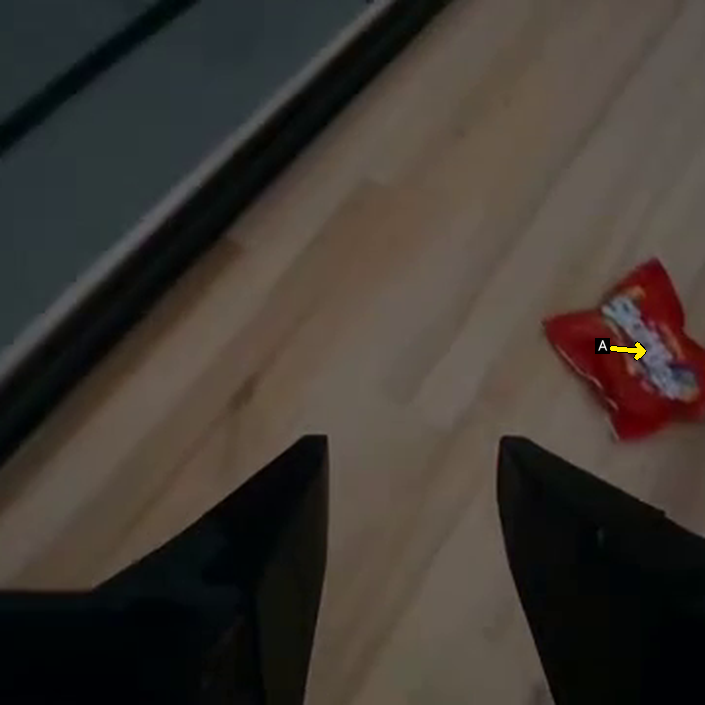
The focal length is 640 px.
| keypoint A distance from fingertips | 23.2 cm |
